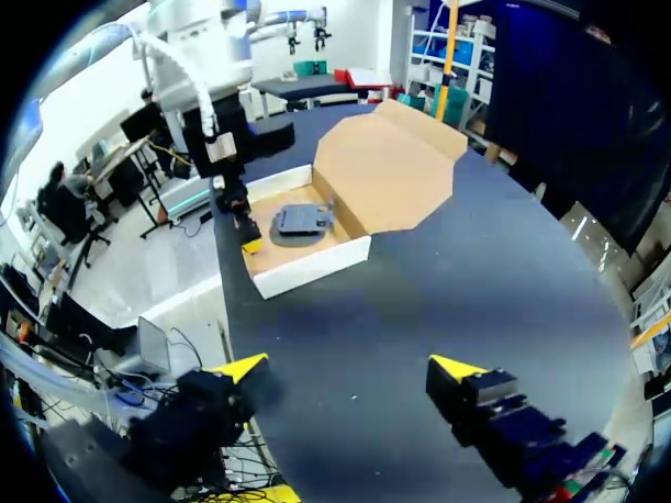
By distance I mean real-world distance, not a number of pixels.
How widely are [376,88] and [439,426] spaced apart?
5.355ft

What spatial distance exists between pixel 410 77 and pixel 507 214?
348.0 cm

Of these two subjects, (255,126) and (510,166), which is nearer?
(255,126)

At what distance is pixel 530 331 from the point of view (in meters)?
0.215

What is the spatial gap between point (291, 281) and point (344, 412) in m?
0.155

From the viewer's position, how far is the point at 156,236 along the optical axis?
149.1 centimetres

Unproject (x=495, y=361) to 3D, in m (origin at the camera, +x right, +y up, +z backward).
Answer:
(0.188, -0.126, -0.198)

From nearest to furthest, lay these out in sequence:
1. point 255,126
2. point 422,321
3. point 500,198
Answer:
point 255,126, point 422,321, point 500,198

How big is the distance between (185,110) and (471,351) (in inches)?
15.57

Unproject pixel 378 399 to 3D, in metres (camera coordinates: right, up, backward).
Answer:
(0.041, -0.144, -0.190)

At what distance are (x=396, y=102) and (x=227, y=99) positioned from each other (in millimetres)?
261

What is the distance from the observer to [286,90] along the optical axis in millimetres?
1127

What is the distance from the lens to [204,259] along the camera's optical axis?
1.292 metres

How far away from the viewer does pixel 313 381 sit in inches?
8.03

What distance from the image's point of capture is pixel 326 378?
20.6 cm

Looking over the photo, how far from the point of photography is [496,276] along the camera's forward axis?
0.275m

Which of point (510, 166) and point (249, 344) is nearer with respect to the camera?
point (249, 344)

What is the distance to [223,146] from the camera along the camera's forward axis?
0.185 meters

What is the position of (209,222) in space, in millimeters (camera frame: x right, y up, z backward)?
(-938, 232, -1522)

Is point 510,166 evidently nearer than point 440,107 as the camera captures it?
No

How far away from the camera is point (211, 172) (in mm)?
202

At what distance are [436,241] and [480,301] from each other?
0.111 meters

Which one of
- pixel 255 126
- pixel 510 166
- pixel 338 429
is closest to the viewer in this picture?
pixel 338 429
